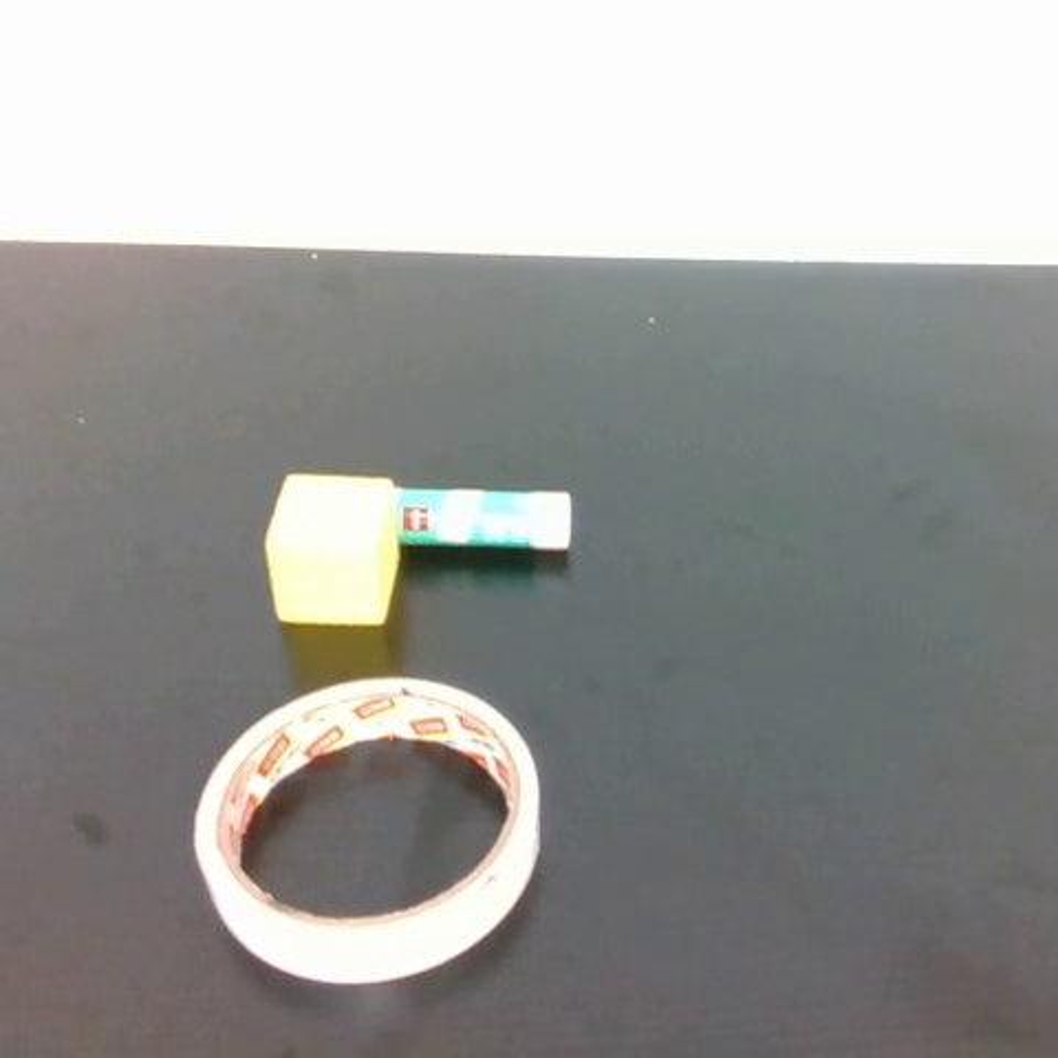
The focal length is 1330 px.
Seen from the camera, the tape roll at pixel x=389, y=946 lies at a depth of 0.368 m.
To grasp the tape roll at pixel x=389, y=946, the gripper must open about 0.097 m.
